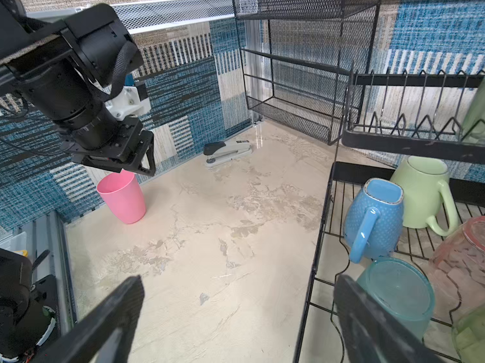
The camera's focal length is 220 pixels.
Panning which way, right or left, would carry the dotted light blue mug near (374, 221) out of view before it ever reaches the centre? Left
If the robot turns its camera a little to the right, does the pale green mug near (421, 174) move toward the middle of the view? Yes
